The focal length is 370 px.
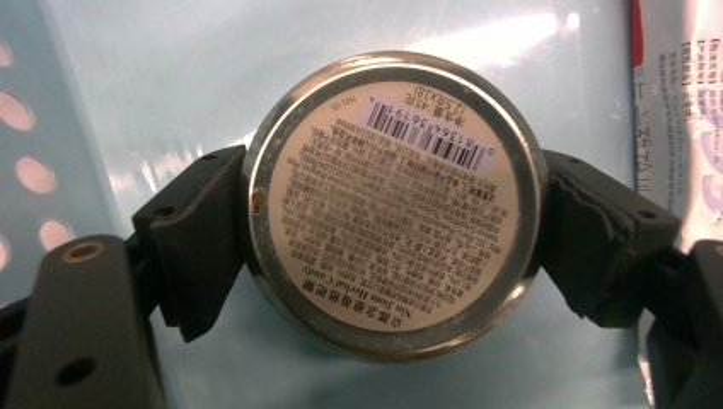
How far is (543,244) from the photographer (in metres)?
0.076

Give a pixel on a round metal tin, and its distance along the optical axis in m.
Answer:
(393, 205), 0.072 m

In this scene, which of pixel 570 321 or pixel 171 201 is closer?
pixel 171 201

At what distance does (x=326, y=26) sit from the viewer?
0.102m

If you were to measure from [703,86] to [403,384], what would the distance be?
0.107 m

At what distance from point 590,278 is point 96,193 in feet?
0.387

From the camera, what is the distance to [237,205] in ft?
0.249

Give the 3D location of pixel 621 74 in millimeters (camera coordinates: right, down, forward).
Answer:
(74, -37, 104)

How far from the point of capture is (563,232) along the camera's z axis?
0.075m

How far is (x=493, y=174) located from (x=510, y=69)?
48 millimetres

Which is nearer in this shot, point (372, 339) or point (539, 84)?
point (372, 339)

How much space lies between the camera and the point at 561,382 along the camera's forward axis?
0.107 m

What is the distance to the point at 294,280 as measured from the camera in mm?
73

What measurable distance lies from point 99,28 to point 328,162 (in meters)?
0.084

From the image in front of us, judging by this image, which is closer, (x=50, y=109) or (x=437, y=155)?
(x=437, y=155)

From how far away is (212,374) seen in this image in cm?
10.4

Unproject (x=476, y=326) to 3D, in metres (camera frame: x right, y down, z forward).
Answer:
(0.023, 0.024, 0.072)

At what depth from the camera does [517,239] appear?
0.071 m
